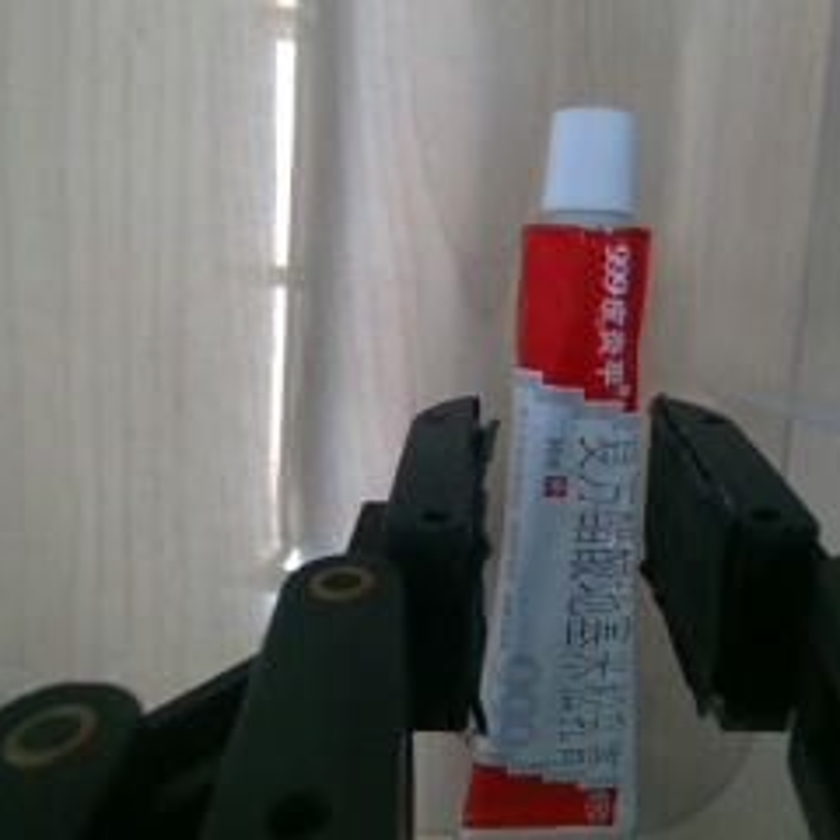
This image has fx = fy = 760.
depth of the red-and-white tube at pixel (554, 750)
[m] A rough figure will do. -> Around 0.10 meters.
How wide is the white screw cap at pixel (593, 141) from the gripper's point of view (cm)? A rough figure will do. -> Around 1 centimeter.
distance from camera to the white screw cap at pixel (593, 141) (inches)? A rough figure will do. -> Around 4 inches.
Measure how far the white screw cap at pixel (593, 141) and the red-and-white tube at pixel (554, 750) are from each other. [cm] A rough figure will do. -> Around 8 centimeters.
